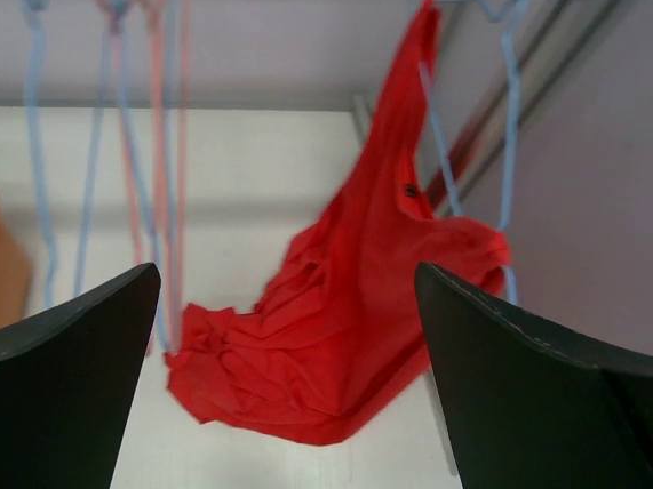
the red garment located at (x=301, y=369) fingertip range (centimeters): 43.5
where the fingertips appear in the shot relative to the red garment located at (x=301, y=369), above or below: above
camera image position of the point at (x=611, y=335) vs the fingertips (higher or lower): lower
